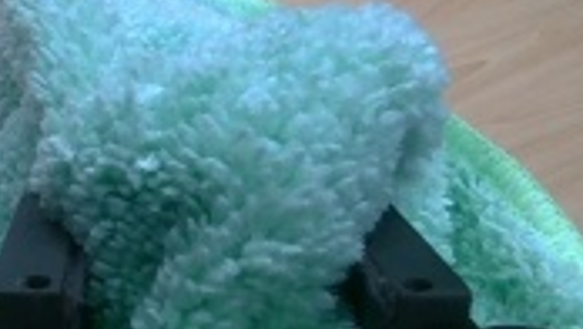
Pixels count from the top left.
Pixel <534, 65> and the towel located at <229, 166> sit about 47.4cm from each other.
From the viewpoint of this photo, pixel <118, 38> is 10.2cm away.
The distance between the lens and the towel located at <229, 166> is 8.1cm.
The distance from the camera to pixel <534, 65> exceeds that to pixel <102, 115> by 43.8cm.
distance from pixel <350, 276> to pixel <125, 122> is roughly 3.1cm
The distance between the lens and pixel <350, 276> is 8.5cm.
The distance from the camera to pixel <410, 260> is 8.4cm.
